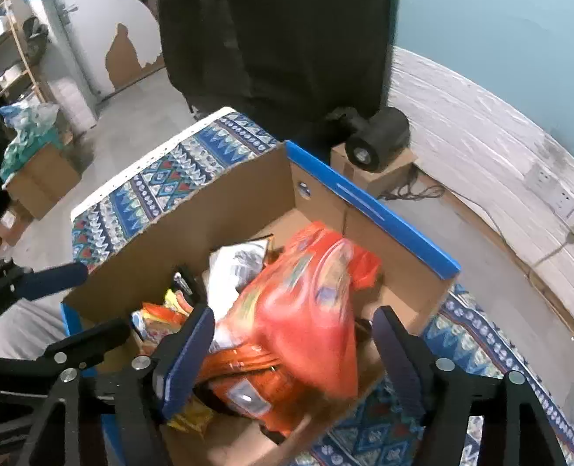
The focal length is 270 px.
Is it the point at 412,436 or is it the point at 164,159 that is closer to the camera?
the point at 412,436

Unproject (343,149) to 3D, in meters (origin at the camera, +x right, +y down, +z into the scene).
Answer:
(0.172, -0.255, 0.783)

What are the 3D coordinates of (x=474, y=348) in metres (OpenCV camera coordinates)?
(0.206, 0.126, 0.223)

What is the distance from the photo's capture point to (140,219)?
403 millimetres

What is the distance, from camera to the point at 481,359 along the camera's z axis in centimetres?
21.6

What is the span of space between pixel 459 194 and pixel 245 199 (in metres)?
0.758

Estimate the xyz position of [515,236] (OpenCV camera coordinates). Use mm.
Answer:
(703, 2, 613)

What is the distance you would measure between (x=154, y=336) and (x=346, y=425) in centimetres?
20.0

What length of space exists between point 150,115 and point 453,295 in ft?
5.512

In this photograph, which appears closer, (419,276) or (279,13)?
(419,276)

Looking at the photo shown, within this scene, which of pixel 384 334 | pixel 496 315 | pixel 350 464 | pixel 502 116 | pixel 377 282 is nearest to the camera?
pixel 384 334

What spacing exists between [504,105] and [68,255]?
157.2 cm

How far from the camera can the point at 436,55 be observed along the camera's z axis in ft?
1.721

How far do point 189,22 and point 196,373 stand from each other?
2.020 ft

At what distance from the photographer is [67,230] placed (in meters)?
0.935

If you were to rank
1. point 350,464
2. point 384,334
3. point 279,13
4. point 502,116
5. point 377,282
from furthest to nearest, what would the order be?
point 502,116
point 279,13
point 377,282
point 350,464
point 384,334

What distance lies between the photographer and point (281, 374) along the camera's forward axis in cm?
18.7

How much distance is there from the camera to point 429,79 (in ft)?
1.949

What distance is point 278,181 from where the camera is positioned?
320 millimetres

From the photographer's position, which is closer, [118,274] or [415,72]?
[118,274]

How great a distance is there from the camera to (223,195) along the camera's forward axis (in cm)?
27.8

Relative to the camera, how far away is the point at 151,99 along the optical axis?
149.5 cm

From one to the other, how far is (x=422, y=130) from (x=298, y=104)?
416 millimetres
